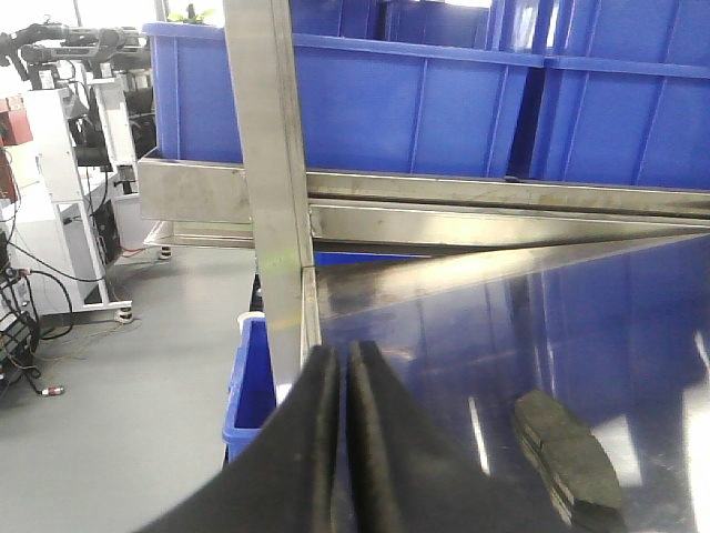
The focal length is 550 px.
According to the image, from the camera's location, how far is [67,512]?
4.588 ft

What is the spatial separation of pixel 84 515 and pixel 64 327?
1.089 m

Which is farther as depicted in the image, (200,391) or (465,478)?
(200,391)

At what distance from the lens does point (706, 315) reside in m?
0.483

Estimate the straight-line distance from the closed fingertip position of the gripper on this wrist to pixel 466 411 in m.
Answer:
0.283

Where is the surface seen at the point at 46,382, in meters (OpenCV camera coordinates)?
(-1.032, 0.486, 1.947)

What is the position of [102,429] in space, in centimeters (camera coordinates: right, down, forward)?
(-72.6, 56.5, 169.4)

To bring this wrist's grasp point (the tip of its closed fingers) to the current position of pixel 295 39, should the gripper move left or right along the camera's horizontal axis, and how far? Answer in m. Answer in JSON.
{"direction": "left", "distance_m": 0.051}

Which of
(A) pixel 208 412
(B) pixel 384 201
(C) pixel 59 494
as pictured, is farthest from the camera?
(A) pixel 208 412

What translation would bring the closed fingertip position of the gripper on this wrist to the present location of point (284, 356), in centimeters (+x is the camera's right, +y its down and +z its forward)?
(-6.9, 10.8, 55.0)

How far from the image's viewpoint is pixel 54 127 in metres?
2.055

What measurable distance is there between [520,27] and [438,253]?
1.139 ft

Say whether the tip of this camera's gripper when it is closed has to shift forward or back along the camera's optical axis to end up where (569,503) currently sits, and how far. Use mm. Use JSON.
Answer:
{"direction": "forward", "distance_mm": 177}

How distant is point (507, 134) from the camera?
2.265ft

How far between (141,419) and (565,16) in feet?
5.301

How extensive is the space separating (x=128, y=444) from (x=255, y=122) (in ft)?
4.502

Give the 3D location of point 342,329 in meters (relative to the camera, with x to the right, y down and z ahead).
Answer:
(0.001, 0.078, 0.499)

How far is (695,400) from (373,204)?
0.368m

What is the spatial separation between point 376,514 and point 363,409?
0.069ft

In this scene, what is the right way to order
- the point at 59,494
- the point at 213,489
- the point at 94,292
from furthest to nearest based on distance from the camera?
the point at 94,292
the point at 59,494
the point at 213,489

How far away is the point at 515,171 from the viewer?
750mm

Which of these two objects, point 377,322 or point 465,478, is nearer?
point 465,478

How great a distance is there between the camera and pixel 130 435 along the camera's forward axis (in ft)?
5.442

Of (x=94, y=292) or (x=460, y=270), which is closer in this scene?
(x=460, y=270)

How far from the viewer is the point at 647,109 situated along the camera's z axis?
2.258ft

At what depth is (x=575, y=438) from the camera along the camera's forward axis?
1.095 ft

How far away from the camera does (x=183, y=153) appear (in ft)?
2.250
